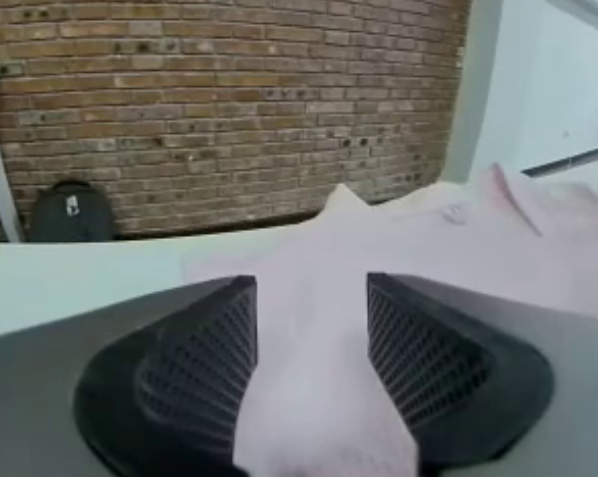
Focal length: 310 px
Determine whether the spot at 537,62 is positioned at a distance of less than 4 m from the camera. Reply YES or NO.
YES
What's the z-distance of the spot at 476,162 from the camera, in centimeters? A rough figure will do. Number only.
148
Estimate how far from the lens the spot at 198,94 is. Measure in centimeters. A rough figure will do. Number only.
98
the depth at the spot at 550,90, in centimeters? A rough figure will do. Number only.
173
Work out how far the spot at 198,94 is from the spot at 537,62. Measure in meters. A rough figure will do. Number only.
2.17
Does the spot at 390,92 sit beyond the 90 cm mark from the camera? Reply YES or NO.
YES
